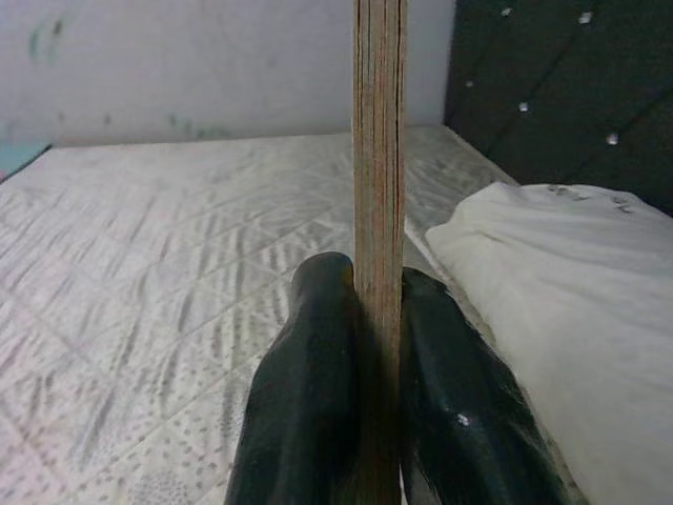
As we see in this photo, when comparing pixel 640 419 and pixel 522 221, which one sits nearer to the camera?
pixel 640 419

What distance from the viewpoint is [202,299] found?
2.195ft

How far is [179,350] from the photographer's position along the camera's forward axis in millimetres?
578

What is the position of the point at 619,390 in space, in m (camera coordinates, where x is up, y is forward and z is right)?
(-0.121, 0.373, 0.245)

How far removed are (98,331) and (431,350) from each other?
659mm

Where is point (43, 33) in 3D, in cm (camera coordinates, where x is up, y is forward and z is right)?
(59.1, 114.5, -79.8)

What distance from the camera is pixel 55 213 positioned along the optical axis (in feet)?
3.018

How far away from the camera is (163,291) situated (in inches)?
26.95

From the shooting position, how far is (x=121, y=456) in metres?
0.452

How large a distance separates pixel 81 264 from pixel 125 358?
0.279m

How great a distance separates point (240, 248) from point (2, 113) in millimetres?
978

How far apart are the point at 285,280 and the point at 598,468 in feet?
1.603

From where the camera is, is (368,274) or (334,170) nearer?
(368,274)

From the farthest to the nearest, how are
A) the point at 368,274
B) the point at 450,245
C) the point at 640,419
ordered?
the point at 450,245 > the point at 640,419 > the point at 368,274

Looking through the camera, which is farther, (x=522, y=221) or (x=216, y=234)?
(x=216, y=234)

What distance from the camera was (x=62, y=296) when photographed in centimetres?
67.9

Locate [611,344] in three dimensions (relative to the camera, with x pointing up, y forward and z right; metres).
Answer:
(-0.086, 0.400, 0.255)

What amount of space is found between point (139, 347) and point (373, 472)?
0.582 meters

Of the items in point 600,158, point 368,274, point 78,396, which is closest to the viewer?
point 368,274

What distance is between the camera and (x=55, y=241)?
819mm

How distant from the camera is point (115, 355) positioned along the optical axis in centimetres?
57.1

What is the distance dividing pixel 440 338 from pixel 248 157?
3.894 feet

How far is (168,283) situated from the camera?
2.307 ft
